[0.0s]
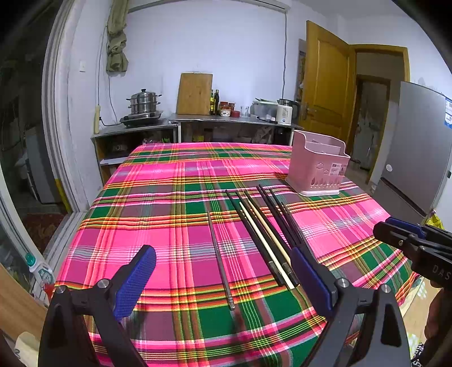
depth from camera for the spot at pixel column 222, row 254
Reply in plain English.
Roughly 23.4 cm from the viewpoint.
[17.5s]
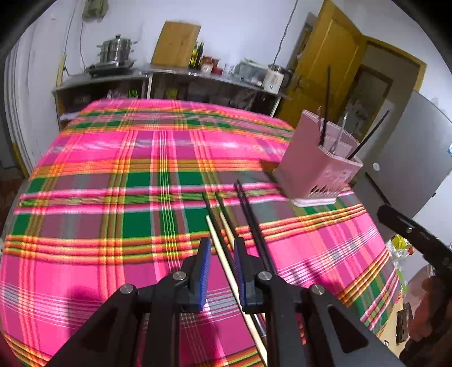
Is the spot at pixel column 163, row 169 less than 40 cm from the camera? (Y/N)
Y
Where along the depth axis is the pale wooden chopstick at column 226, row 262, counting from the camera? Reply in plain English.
It's about 18.4 cm away.
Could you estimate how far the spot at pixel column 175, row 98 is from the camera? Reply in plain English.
128.1 cm.
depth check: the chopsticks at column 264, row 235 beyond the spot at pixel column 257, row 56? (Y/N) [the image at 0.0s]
N
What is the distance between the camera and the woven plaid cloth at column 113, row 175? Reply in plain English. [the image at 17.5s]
21.8 cm.
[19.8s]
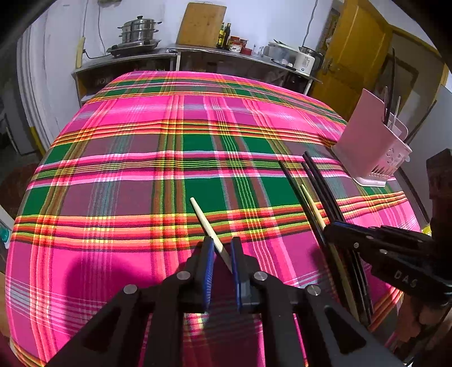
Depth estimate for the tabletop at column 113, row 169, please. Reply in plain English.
Roughly 14.7 cm.
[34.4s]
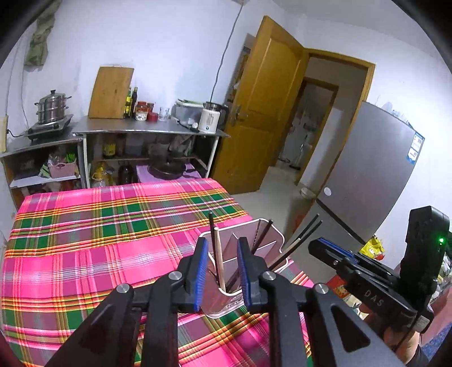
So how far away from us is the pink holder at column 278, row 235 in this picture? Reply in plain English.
I'd say 30.5 cm.
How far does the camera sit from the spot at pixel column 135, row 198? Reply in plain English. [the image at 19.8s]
The spot at pixel column 135, row 198 sits about 13.6 cm away.
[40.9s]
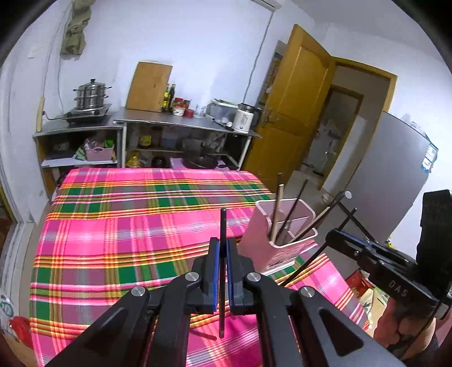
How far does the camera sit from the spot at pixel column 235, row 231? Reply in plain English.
Around 45.0 cm.
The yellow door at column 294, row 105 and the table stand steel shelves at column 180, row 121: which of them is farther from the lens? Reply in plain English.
The more distant is the yellow door.
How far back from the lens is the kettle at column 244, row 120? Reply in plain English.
The kettle at column 244, row 120 sits about 129.2 cm away.
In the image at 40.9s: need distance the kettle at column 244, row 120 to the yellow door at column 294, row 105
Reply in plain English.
Roughly 65.6 cm.
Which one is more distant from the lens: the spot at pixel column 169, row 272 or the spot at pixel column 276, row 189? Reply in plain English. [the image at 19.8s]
The spot at pixel column 276, row 189 is the farther one.
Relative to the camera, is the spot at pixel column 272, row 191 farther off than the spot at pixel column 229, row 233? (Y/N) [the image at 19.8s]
Y
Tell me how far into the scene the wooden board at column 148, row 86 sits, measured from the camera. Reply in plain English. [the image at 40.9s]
That's 113.7 cm.
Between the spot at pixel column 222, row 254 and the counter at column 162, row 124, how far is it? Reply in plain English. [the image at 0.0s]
Somewhere around 123.7 cm.
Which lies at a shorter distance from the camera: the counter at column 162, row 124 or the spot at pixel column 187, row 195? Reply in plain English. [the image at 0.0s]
The spot at pixel column 187, row 195 is closest.
